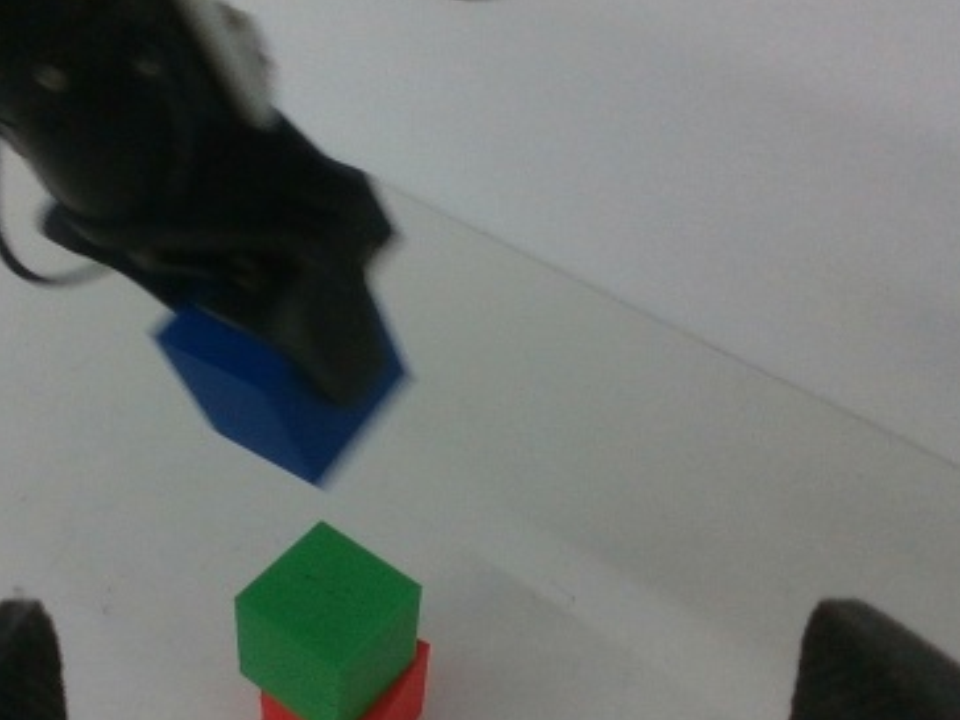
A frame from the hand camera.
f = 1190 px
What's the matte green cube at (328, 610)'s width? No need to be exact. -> ~7cm.
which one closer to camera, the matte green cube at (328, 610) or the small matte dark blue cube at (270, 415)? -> The small matte dark blue cube.
